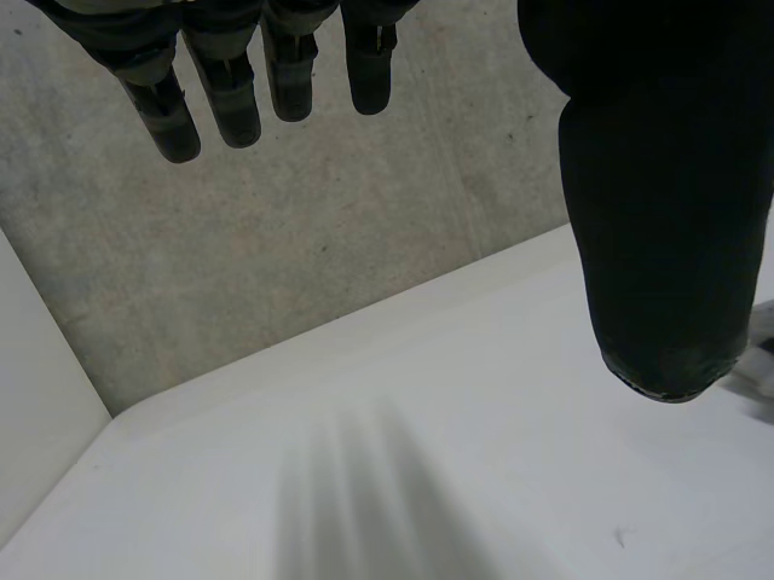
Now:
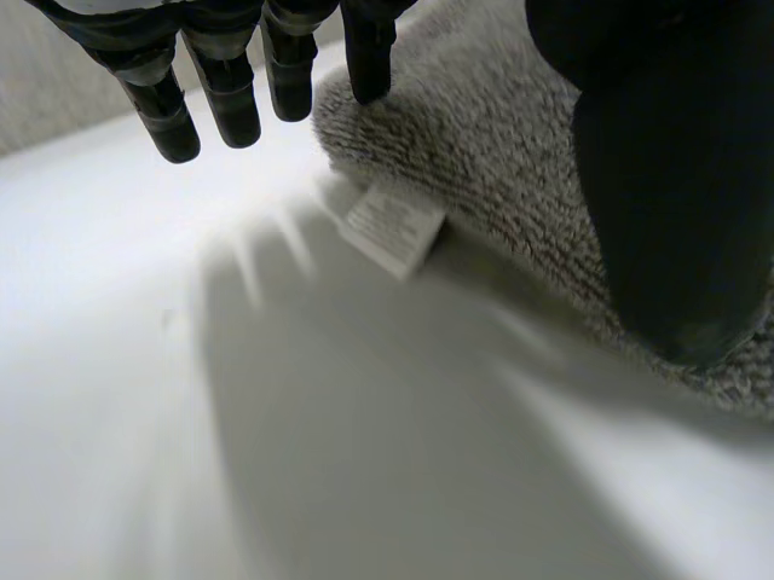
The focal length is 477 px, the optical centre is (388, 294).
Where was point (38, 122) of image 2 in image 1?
[295, 318]
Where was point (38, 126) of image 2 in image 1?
[295, 321]
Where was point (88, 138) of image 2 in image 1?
[336, 330]
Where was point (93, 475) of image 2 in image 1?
out of view
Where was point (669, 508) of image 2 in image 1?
out of view
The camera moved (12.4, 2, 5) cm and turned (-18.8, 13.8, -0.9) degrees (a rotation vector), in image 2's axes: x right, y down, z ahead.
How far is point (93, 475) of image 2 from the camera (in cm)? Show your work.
Match in image 1: out of view, so can't triangulate
Estimated depth ≈ 24.7 cm
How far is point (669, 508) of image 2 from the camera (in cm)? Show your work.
Match in image 1: out of view, so can't triangulate
Estimated depth ≈ 19.9 cm
